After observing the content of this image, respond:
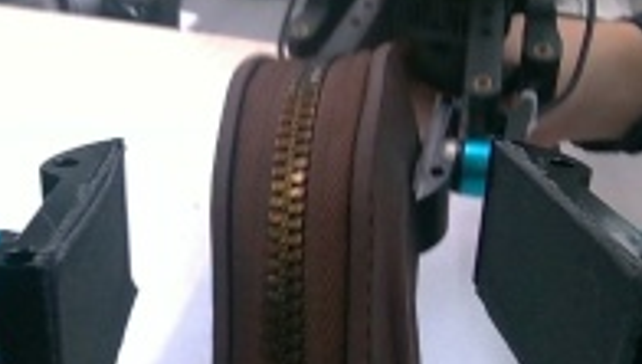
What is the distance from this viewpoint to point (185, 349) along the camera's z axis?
282mm

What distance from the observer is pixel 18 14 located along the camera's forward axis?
56.1 centimetres

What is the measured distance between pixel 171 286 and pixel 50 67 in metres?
0.249

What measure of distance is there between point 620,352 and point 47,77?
0.458 meters

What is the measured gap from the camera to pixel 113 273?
3.74 inches

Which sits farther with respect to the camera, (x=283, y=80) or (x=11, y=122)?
(x=11, y=122)

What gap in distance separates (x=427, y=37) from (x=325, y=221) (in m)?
0.158

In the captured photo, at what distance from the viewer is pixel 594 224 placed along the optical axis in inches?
3.40

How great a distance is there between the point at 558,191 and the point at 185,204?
0.948 ft

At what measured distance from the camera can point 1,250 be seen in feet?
0.252

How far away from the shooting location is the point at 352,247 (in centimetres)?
10.5

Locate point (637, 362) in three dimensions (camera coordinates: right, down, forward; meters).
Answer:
(0.033, 0.019, 0.079)

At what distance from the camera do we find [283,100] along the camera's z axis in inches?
3.77

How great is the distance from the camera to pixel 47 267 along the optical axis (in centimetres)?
7.4

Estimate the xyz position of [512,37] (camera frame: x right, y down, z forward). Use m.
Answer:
(0.063, -0.048, 0.247)

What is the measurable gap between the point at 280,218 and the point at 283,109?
1.5 centimetres

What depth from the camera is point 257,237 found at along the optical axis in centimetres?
9.3

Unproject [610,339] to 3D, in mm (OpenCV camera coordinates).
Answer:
(31, 17, 81)

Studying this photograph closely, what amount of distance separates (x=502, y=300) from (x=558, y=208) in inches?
0.83
